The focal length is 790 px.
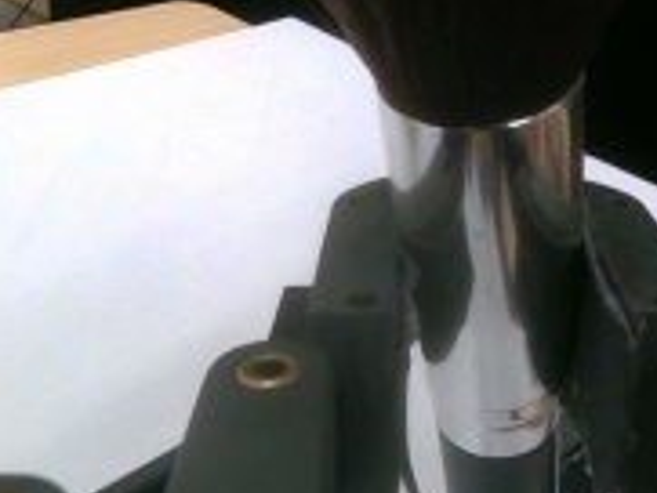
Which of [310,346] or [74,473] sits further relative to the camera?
[74,473]

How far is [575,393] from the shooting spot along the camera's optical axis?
3.67 inches

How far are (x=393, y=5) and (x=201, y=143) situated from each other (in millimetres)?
360

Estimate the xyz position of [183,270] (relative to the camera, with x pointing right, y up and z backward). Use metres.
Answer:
(-0.059, -0.009, -0.333)

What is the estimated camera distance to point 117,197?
365 mm

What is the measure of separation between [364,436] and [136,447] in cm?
19.5

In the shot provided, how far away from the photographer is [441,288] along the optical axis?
0.09 metres

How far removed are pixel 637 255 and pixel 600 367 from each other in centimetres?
1.3

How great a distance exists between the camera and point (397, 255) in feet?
0.29

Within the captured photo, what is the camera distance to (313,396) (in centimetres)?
6.9

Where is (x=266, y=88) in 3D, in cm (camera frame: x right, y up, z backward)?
(-3.7, 9.7, -48.3)

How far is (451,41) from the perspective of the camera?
6.8cm

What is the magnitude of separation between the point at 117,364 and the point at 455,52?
9.39 inches

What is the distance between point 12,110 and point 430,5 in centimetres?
38.4

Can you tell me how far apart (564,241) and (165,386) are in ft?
0.71

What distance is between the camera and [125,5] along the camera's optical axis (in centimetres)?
142.1

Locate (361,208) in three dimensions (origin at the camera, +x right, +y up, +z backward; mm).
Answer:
(4, 5, -100)

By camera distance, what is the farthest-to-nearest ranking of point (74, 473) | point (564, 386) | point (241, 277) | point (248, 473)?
point (241, 277), point (74, 473), point (564, 386), point (248, 473)

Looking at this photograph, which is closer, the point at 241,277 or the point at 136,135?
the point at 241,277

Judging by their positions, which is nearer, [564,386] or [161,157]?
[564,386]

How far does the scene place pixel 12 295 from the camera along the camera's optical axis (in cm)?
30.3

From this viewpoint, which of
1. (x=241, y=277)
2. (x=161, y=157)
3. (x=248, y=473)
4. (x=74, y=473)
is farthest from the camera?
(x=161, y=157)

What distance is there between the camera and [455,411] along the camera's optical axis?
0.10 m
